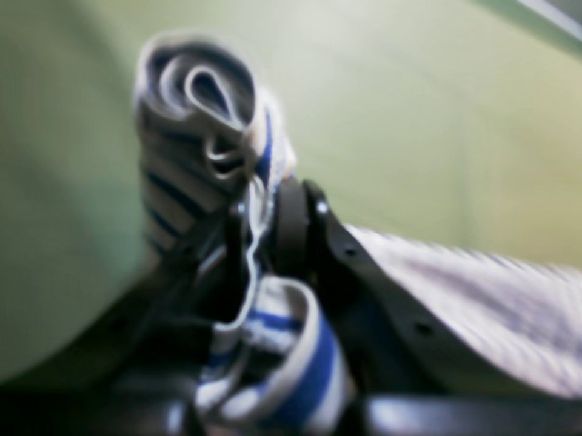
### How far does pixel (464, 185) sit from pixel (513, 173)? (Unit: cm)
Looks like 7.4 cm.

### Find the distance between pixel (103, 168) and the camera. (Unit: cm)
It's about 21.8 cm away.

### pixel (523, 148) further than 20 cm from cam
yes

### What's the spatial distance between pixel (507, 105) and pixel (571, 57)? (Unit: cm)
Roughly 22.5 cm.

